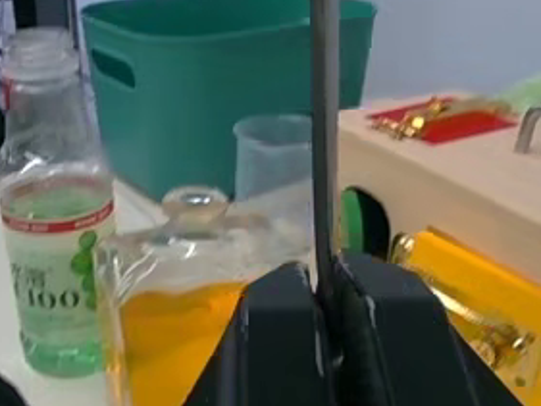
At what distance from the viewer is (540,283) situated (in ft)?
1.152

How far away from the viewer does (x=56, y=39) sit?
387 mm

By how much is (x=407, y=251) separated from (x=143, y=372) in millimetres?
165

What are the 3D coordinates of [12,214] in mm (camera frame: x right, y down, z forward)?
(-137, 6, 399)

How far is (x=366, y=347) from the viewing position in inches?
2.80

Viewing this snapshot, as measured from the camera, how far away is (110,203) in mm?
418

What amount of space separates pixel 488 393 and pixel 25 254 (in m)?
0.369

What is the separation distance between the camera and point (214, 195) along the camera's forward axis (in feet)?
1.128

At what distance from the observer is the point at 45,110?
38.7 centimetres

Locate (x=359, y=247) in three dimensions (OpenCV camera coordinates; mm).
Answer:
(51, 26, 440)

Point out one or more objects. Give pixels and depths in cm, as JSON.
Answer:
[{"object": "square bottle", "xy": [172, 329], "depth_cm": 33.3}]

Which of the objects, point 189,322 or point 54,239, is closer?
point 189,322

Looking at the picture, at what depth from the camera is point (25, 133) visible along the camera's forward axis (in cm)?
39.0

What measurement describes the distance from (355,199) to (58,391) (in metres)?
0.203

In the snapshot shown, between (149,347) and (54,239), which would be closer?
(149,347)

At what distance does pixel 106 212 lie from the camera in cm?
41.4

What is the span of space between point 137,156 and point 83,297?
24.5cm

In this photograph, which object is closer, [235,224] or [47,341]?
[235,224]
